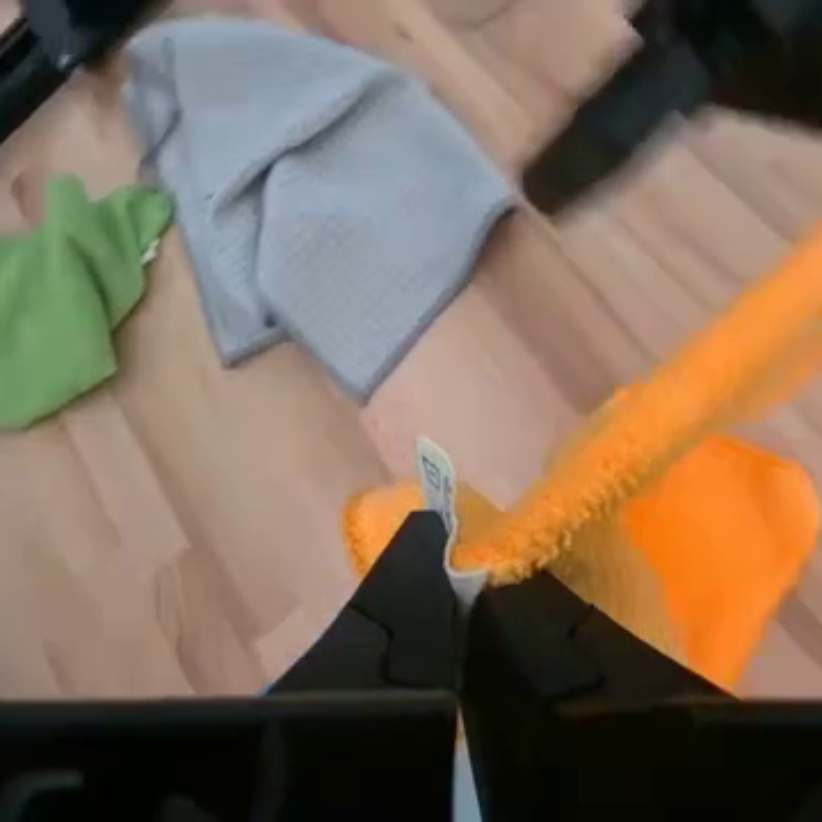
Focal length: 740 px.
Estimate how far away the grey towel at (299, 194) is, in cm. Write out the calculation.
Physical size ≈ 22.2 cm
Endpoints: (256, 350), (341, 47)
Apparent size = sqrt((341 - 256)^2 + (350 - 47)^2) = 315 px
Distance = focal length * physical size / apparent size = 740 * 22.2 / 315 = 52.2 cm
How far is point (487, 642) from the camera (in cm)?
7.8
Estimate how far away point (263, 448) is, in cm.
48.6
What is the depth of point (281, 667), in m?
0.450
